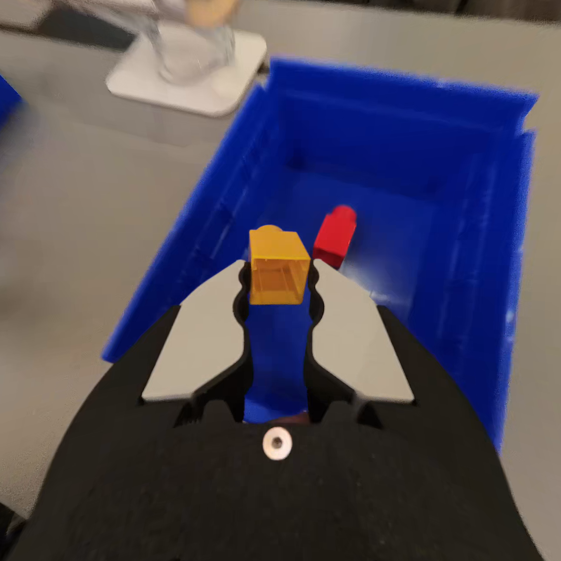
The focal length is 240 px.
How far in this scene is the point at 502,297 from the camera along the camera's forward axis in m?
0.136

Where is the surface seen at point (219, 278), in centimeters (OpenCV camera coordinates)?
(-2.8, -0.1, 10.8)

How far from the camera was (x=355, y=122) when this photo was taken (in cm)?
23.4

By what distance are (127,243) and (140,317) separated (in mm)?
172

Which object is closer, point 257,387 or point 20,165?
point 257,387

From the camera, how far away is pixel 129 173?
0.319 m

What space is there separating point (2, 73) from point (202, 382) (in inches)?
27.53

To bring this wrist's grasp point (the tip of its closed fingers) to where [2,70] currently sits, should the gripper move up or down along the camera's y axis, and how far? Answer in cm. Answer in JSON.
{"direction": "up", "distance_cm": 36.0}

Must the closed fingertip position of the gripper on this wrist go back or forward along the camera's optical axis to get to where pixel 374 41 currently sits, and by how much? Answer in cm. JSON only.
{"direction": "forward", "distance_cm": 21.1}

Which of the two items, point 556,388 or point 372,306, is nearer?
point 372,306

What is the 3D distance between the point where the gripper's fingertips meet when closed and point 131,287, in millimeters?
211

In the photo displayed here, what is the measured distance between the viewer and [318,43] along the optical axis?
0.364 meters

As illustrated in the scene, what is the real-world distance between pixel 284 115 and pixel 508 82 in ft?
1.014

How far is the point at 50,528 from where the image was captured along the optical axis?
0.041m

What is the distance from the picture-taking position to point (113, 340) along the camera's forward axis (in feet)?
0.477

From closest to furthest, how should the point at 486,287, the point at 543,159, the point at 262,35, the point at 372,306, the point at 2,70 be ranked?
the point at 372,306
the point at 486,287
the point at 543,159
the point at 262,35
the point at 2,70

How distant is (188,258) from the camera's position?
0.184 m

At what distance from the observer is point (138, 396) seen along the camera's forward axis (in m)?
0.061

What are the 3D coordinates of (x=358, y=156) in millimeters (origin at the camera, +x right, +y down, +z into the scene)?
(88, -140, 265)

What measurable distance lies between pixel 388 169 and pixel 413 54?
0.732 ft

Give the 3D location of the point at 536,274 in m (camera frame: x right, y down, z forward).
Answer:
(0.252, -0.006, 0.232)

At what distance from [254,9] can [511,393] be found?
644 millimetres

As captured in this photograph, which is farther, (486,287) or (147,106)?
(147,106)

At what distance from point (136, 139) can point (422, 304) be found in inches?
16.65

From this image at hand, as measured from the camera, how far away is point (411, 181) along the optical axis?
26.8cm

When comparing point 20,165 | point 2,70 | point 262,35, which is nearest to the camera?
point 20,165

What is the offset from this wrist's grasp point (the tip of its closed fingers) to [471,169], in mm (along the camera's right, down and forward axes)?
(176, -92, 72)
